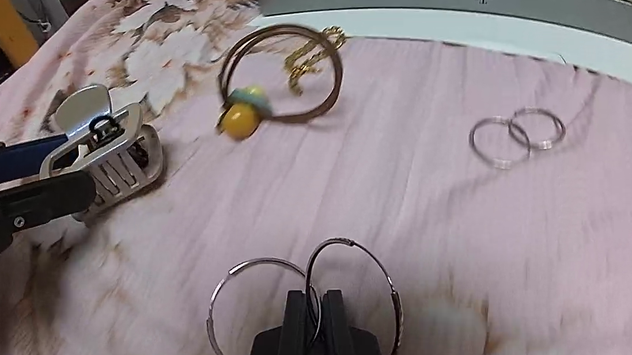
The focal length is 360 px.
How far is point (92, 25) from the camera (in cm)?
36.4
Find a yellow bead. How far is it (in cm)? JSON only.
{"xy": [242, 118], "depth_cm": 17.2}
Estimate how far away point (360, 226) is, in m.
0.14
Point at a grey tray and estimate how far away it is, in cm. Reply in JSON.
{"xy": [582, 9], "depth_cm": 16.4}
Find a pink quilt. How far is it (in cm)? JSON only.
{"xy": [604, 279], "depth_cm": 9.6}
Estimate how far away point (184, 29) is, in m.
0.29
